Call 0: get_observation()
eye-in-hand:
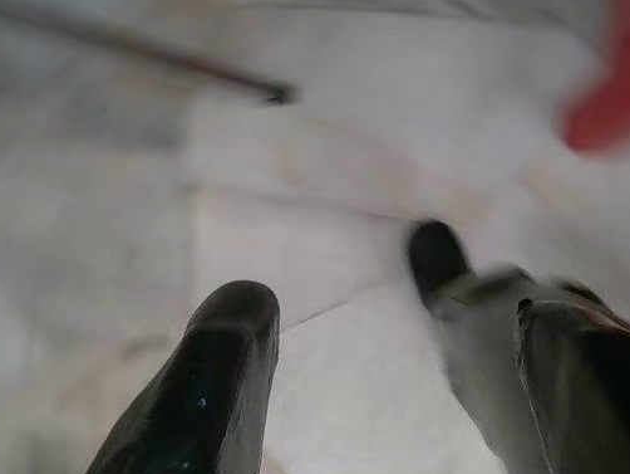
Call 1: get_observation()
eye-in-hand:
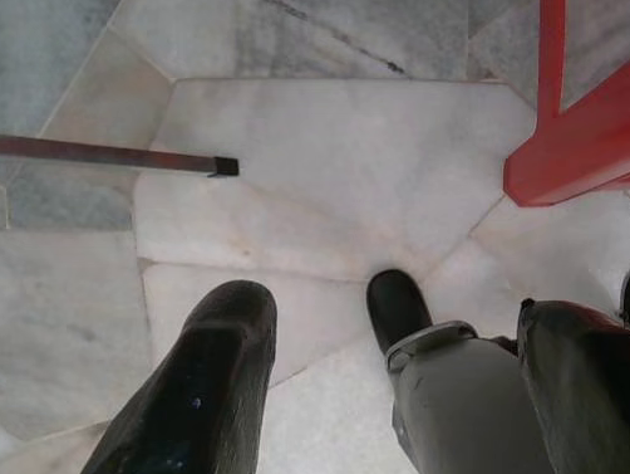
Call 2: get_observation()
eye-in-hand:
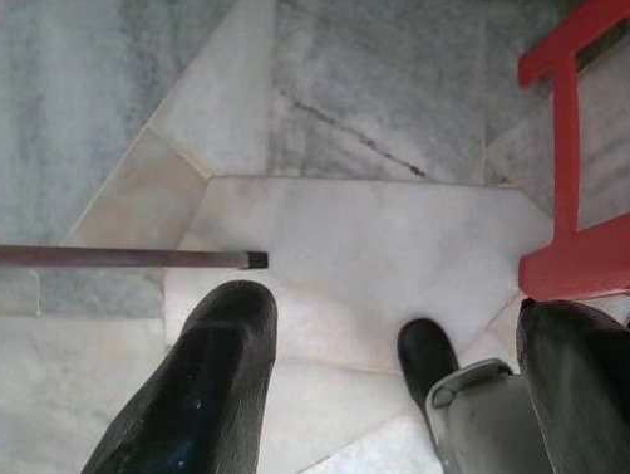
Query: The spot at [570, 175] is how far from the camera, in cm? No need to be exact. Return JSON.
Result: {"result_cm": 53}
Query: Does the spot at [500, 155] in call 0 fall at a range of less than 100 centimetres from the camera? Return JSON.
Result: {"result": true}
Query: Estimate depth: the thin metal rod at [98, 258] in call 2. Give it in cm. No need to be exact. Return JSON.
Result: {"result_cm": 51}
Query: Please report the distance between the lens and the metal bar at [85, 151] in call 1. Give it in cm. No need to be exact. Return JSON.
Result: {"result_cm": 52}
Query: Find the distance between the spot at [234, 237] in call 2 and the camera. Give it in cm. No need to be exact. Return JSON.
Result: {"result_cm": 69}
